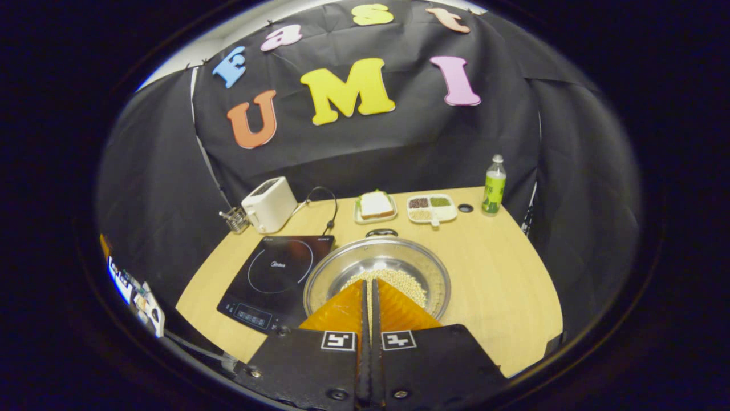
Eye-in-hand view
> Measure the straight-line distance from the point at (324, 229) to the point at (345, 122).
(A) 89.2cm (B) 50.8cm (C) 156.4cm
B
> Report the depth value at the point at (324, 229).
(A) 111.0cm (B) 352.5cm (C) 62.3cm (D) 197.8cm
C
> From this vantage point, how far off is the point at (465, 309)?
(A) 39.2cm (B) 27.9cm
B
